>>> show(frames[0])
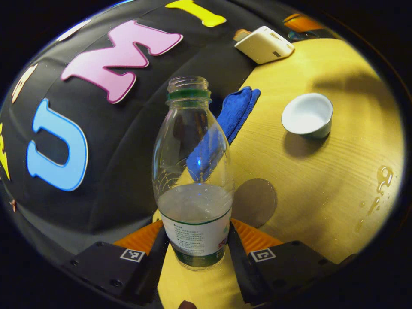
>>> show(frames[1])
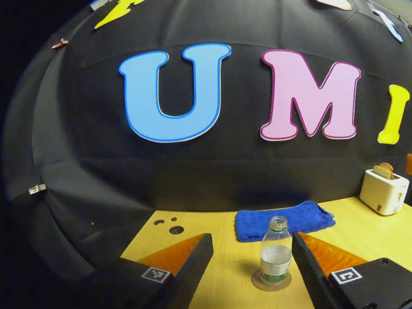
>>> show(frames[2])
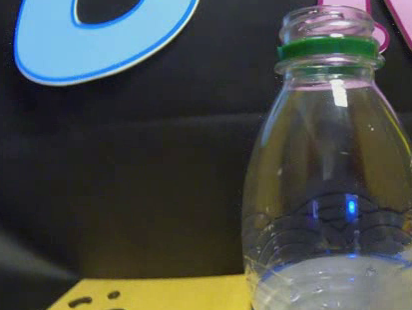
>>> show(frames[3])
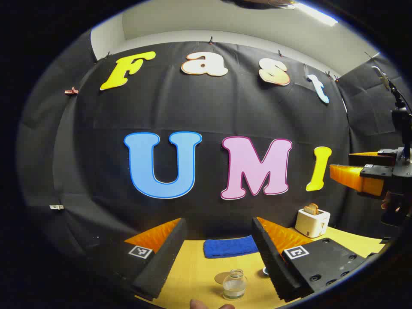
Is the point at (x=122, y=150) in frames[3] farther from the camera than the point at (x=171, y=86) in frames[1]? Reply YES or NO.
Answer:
YES
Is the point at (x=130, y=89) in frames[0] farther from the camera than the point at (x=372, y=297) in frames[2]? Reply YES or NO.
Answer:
YES
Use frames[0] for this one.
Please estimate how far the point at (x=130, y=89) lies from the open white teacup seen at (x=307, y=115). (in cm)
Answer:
~44.0 cm
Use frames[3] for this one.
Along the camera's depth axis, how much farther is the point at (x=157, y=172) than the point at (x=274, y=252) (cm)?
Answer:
~48.3 cm
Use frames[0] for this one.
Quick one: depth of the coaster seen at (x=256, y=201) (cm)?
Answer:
~20.2 cm
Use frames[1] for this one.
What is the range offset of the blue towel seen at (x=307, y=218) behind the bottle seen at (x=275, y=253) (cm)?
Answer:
~26.3 cm
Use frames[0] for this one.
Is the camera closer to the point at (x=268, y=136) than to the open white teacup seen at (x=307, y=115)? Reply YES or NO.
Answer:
NO
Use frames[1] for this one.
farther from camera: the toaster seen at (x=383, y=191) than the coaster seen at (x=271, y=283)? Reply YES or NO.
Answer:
YES
